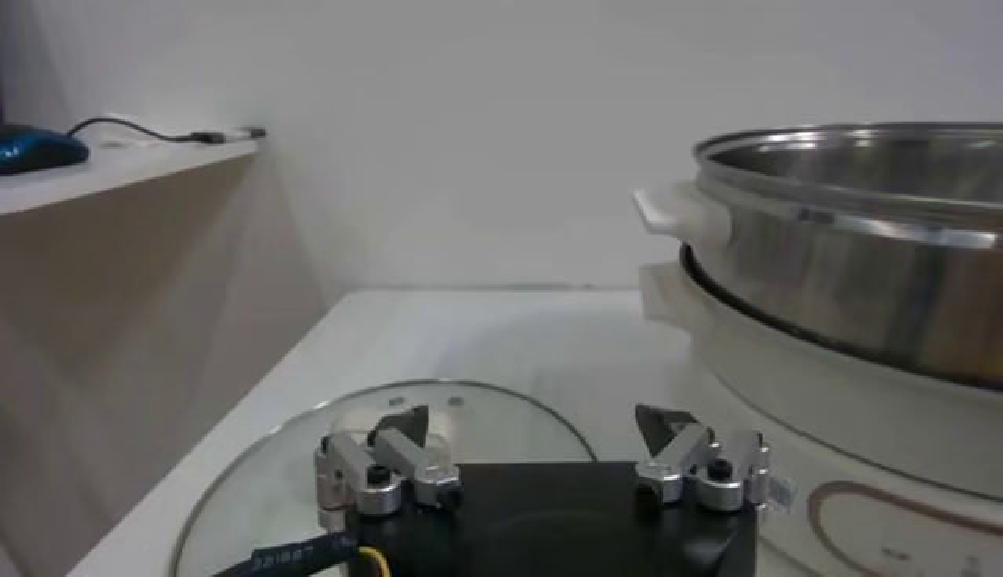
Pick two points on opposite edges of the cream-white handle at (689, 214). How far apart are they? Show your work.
Actual size ≈ 4.9 cm
Opposite edges: (640, 214), (729, 214)
Size in pixels = 729 − 640 = 89 px
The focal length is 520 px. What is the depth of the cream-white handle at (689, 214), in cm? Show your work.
Distance from the camera = focal length × actual size / size in pixels = 520 × 4.9 / 89 = 28.6 cm
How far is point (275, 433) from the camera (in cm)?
43.3
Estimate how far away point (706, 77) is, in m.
0.572
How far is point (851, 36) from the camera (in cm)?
53.6
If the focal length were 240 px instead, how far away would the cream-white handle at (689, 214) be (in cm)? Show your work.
Distance from the camera = focal length × actual size / size in pixels = 240 × 4.9 / 89 = 13.2 cm
